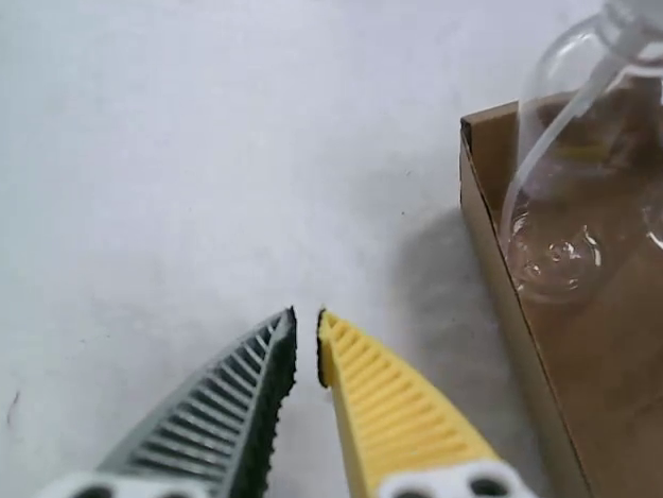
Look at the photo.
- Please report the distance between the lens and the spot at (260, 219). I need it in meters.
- Close to 0.222 m.
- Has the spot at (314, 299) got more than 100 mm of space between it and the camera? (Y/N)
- Y.
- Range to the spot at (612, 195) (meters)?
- It's roughly 0.185 m from the lens.
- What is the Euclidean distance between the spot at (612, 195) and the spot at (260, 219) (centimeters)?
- About 14.6 cm apart.
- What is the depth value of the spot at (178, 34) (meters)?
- The depth is 0.303 m.
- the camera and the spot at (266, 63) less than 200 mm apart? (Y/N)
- N.
